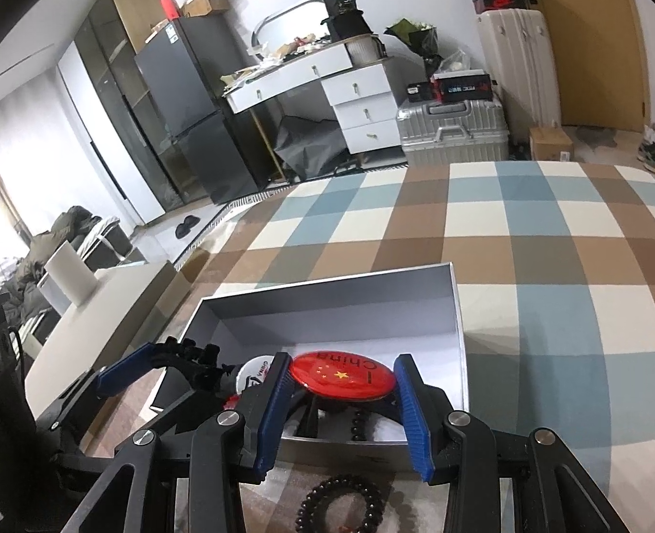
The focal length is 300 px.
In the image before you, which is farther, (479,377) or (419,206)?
(419,206)

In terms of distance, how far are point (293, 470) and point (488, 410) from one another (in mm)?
124

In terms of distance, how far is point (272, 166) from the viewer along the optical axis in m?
2.004

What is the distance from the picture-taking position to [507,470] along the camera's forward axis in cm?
5.5

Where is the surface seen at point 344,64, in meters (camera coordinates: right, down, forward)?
(0.065, -0.999, 1.211)

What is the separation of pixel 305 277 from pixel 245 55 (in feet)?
7.194

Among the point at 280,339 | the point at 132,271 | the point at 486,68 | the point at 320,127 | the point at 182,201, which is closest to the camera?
the point at 280,339

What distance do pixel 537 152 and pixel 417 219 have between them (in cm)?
102.9

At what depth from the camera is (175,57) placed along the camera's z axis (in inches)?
53.50

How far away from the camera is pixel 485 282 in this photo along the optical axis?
20.9cm

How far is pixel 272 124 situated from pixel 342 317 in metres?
2.094

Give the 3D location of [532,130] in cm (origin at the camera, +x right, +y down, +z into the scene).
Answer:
(88.8, -62.1, 97.3)

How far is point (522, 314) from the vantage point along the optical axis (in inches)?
6.85

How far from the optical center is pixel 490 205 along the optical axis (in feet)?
0.910

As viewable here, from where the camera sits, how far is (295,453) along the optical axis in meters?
0.129

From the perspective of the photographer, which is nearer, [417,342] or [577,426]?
[577,426]

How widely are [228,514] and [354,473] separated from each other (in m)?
0.122

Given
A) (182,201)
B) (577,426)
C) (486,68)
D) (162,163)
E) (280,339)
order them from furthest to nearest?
(182,201), (162,163), (486,68), (280,339), (577,426)

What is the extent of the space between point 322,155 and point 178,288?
149.4cm

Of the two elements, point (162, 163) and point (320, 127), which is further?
point (162, 163)

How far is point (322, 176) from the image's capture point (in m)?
1.720

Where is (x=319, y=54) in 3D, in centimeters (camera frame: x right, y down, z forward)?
(-5.8, -106.2, 120.6)

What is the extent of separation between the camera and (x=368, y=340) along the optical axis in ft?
0.667
